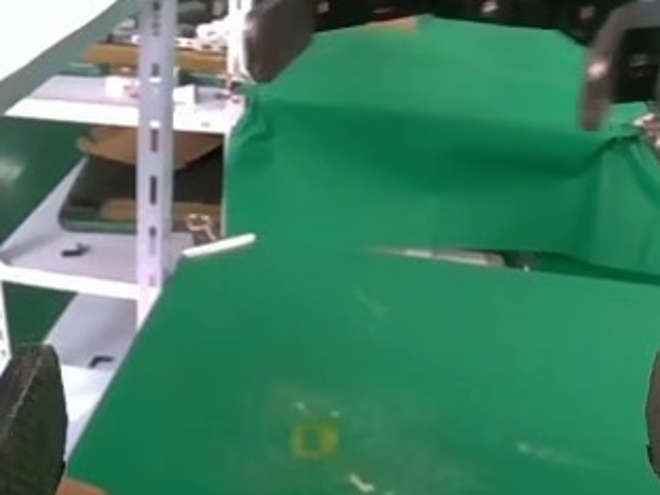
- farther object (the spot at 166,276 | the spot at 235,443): spot at 166,276
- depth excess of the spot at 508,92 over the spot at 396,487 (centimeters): 80.6
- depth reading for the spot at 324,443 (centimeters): 65.7
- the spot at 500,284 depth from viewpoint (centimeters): 88.5
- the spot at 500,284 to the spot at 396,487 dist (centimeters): 31.4
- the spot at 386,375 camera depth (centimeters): 73.7
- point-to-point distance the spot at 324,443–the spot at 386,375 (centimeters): 10.1
